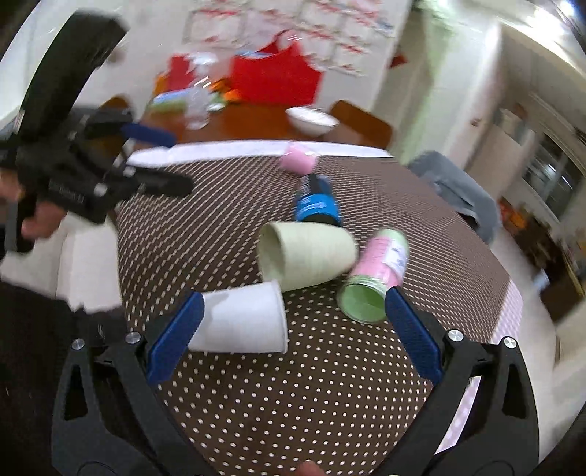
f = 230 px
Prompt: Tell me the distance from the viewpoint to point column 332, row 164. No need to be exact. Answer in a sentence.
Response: That's 58 cm.

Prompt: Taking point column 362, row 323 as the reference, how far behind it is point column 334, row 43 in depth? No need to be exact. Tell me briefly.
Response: 71 cm more distance.

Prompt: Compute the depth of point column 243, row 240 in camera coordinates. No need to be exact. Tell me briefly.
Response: Roughly 32 cm.

